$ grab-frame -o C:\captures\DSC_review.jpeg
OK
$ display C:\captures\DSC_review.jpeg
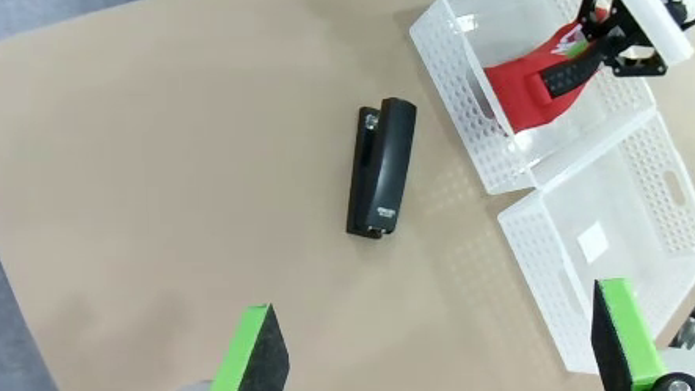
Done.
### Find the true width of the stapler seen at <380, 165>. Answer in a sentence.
I'd estimate 4.7 cm.

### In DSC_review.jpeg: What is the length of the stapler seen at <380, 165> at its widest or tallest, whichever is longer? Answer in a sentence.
It comes to about 11.7 cm.

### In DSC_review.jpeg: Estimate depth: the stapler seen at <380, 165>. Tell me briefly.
46.2 cm from the camera.

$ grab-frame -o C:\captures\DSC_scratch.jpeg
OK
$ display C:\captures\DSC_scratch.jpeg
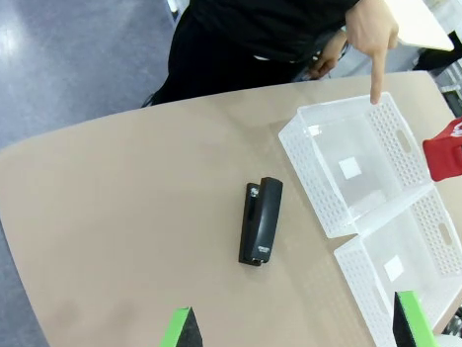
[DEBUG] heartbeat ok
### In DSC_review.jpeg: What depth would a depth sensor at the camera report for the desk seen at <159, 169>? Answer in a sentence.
That's 40.9 cm.

